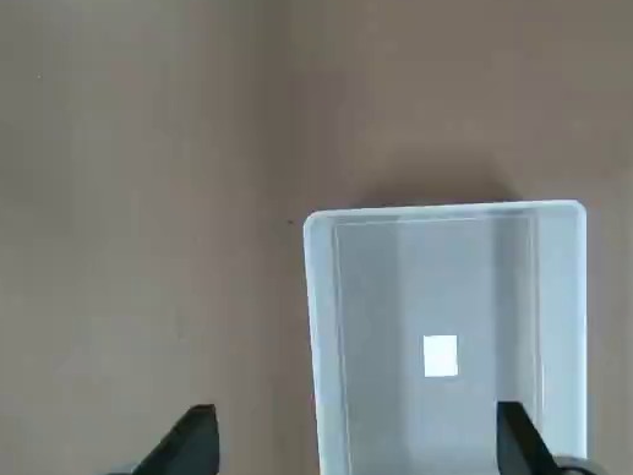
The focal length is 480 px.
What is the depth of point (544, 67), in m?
0.49
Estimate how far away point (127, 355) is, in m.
0.51
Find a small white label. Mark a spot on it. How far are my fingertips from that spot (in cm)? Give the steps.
Where the fingertips would meet: at (361, 405), depth ≈ 15.6 cm
Small white label: at (438, 347), depth ≈ 51.0 cm
Forward = object depth - fingertip depth = 51.0 - 15.6 = 35.4 cm
Right of the fingertips ≈ 6.4 cm
Down from the fingertips ≈ 6.1 cm
Straight-line distance = sqrt(forward^2 + right^2 + down^2) = sqrt(35.4^2 + 6.4^2 + 6.1^2) = 36.5 cm
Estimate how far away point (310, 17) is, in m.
0.48
